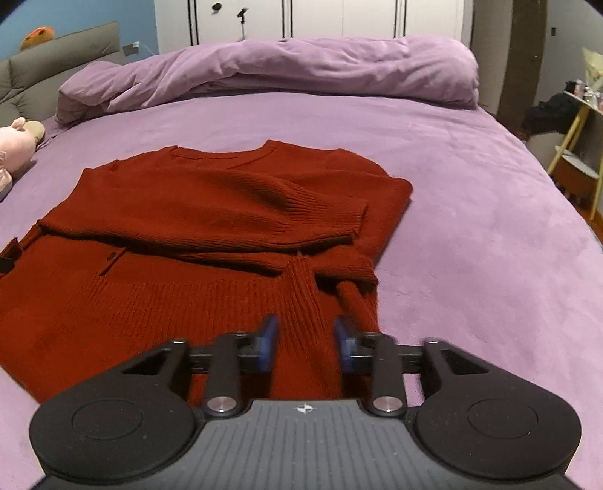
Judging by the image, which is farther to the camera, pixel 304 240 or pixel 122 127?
pixel 122 127

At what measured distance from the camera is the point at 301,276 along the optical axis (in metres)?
0.18

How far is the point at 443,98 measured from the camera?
0.59 metres

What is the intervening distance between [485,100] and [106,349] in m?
3.90

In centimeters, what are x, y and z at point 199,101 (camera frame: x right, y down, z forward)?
(-29.5, -42.8, 65.8)

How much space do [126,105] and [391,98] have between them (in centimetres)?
85.7

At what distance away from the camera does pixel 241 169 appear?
311mm

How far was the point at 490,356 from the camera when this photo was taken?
0.14 metres

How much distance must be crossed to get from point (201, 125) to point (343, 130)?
0.28 meters

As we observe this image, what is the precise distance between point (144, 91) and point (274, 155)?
750 mm

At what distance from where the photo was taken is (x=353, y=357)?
0.09 meters

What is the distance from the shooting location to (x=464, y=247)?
21.5 centimetres

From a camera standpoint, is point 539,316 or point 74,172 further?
point 74,172

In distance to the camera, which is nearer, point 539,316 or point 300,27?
point 539,316

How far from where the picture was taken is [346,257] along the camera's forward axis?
19.0 cm

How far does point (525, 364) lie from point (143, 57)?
2593mm

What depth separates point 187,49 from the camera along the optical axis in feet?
2.27

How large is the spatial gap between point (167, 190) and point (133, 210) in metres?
0.05

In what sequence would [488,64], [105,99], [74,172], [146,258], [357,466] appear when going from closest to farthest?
[357,466]
[146,258]
[74,172]
[105,99]
[488,64]

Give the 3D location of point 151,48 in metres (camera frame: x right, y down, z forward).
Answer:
(-1.262, -1.702, 1.568)

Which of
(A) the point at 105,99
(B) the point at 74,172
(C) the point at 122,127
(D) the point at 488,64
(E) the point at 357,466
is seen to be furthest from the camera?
(D) the point at 488,64

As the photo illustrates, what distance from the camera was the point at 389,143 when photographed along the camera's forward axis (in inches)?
14.73

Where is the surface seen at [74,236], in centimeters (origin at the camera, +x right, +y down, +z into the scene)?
(-25.0, -2.0, 22.8)
